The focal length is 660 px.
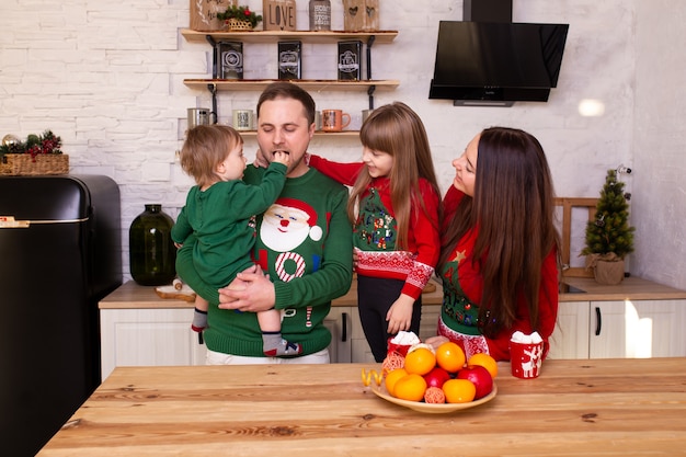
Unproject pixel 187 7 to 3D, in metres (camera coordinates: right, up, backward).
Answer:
(-0.79, 1.12, -3.38)

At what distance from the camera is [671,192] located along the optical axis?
10.7 feet

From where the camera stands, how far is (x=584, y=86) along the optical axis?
3.60m

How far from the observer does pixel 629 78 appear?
3.61 meters

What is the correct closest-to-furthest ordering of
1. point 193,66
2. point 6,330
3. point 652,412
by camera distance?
1. point 652,412
2. point 6,330
3. point 193,66

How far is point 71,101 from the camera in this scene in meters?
3.39

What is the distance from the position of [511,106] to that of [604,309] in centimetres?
118

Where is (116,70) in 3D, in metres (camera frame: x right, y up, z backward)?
(-1.15, 0.80, -3.38)

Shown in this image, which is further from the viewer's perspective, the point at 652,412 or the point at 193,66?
the point at 193,66

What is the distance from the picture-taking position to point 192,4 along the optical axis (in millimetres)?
3205

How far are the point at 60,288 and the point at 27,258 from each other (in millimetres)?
190

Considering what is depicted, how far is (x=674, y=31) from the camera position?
10.5 ft

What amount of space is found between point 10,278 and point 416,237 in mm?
1845

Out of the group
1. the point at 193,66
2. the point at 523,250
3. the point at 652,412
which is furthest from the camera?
the point at 193,66

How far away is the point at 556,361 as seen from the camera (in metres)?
1.73

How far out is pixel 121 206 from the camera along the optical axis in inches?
136

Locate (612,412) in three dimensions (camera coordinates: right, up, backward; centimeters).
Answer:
(56, -38, -138)

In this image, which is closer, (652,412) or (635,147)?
(652,412)

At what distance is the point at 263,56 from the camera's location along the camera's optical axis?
3422mm

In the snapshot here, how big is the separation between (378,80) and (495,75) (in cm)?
59

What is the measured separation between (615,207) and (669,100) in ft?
1.92

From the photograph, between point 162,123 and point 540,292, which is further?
point 162,123

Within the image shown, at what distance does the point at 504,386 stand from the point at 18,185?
228 cm
